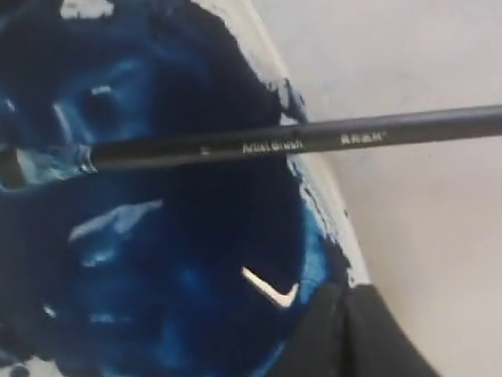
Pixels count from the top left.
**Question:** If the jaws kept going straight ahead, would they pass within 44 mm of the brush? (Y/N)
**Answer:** Y

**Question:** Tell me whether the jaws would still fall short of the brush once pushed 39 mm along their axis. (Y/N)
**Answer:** Y

